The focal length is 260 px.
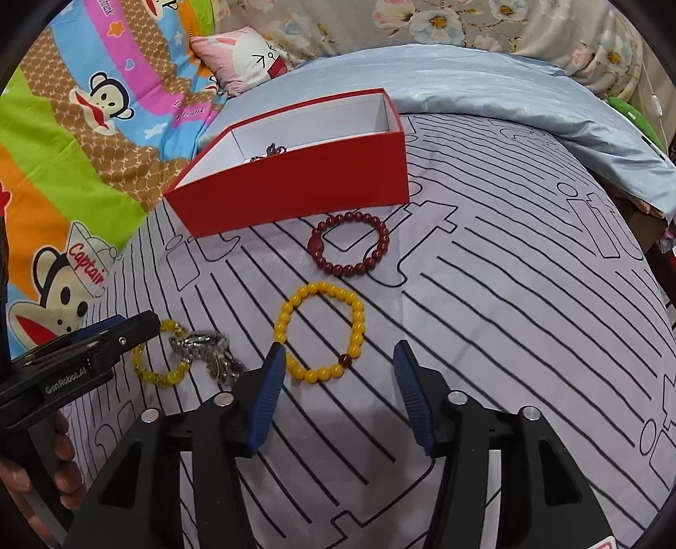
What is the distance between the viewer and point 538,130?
10.67 inches

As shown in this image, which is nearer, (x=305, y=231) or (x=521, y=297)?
(x=521, y=297)

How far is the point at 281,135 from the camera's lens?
0.323 meters

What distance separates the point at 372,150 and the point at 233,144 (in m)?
0.260

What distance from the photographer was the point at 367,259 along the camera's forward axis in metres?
0.177

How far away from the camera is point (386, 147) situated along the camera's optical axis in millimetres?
167

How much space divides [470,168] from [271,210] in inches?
7.81

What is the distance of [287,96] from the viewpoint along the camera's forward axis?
1.524ft

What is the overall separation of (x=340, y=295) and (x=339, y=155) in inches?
3.98

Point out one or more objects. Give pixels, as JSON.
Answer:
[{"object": "dark red bracelet", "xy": [351, 245]}, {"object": "orange bead bracelet", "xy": [321, 334]}]

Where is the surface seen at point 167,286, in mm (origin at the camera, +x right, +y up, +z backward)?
(-171, -2, -220)

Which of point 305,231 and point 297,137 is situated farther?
point 297,137

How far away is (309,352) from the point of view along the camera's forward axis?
15.2 cm

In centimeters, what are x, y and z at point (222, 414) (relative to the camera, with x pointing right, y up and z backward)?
(-3.6, -4.0, -6.7)

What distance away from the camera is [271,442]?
0.404 ft

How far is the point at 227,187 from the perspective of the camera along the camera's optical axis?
7.85 inches

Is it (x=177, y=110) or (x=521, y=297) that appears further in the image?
(x=177, y=110)

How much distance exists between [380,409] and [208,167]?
31.8cm
